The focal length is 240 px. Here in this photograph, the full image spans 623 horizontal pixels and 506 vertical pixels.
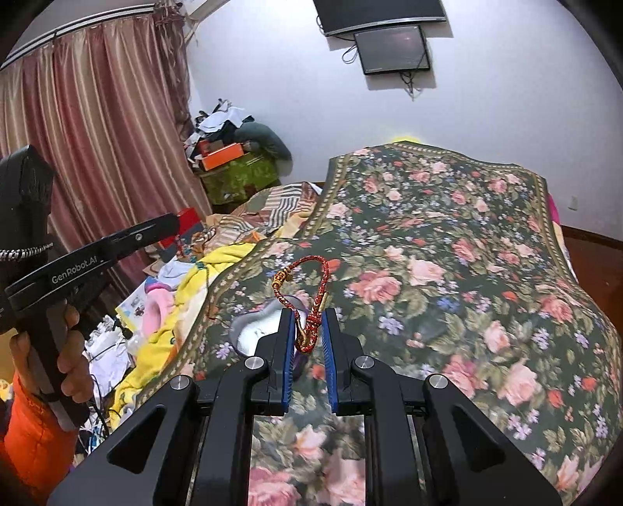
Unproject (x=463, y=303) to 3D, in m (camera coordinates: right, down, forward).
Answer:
(0.185, 0.053, 0.231)

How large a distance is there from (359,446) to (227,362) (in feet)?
0.607

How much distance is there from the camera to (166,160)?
1520 millimetres

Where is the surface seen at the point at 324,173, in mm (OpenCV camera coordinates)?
(155, -620, 1704)

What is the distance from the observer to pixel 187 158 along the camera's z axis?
5.361ft

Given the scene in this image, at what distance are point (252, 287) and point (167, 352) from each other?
0.862ft

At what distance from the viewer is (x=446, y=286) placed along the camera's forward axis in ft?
0.872

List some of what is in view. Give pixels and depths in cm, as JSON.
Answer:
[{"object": "flowered bedspread", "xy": [448, 280], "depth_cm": 27.2}]

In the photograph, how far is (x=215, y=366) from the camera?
0.873 ft

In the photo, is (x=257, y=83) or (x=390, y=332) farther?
(x=257, y=83)

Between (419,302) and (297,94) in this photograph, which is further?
(297,94)

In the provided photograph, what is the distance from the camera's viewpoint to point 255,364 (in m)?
0.074

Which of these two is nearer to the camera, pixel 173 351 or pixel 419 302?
pixel 419 302

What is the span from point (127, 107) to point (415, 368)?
2147mm

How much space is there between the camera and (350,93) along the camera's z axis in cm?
122.3

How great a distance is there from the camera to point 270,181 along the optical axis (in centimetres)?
177.3

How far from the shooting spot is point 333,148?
1537mm

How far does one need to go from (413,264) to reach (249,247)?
41.6 centimetres
